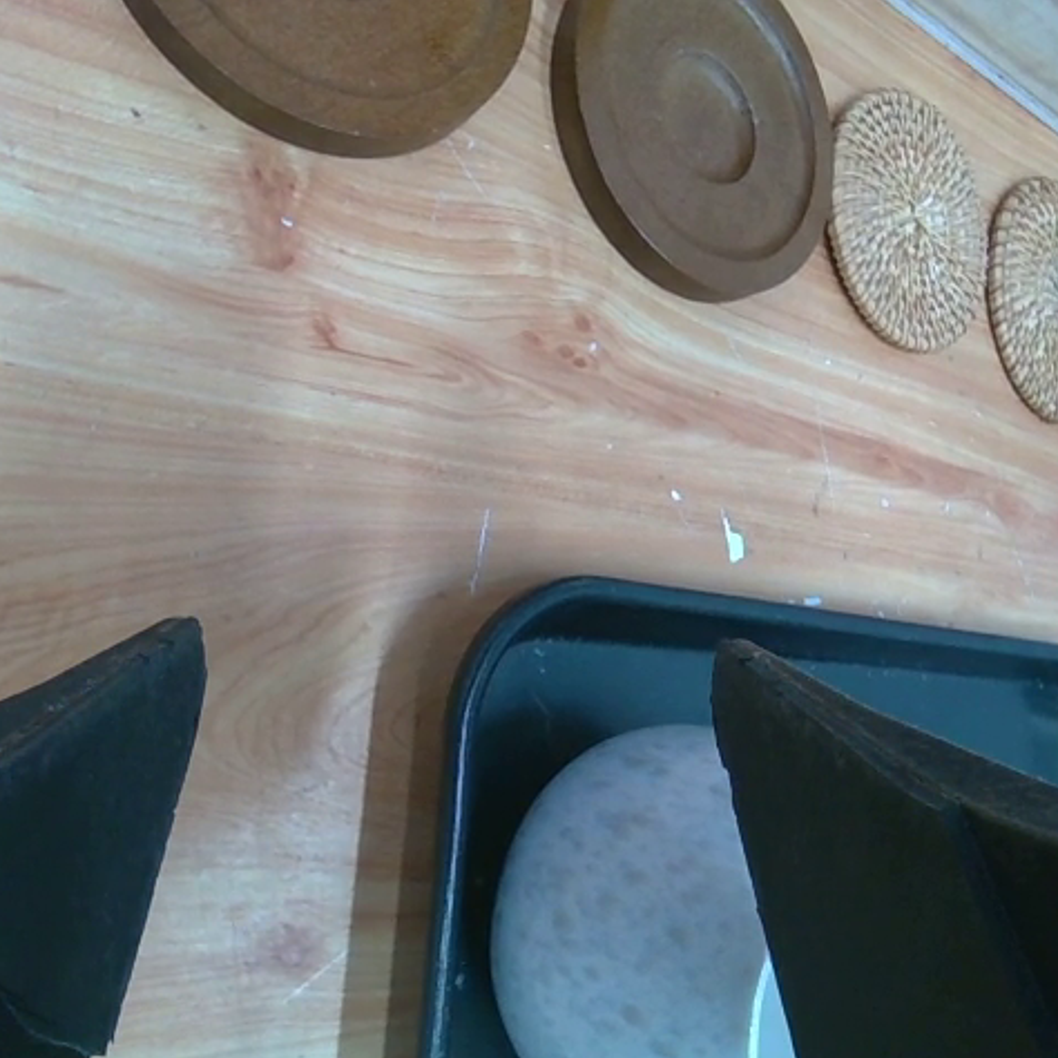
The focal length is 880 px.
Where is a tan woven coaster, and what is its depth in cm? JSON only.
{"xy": [907, 222], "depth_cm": 31.7}
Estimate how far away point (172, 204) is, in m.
0.19
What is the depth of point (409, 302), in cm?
21.7
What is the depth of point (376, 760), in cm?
20.7
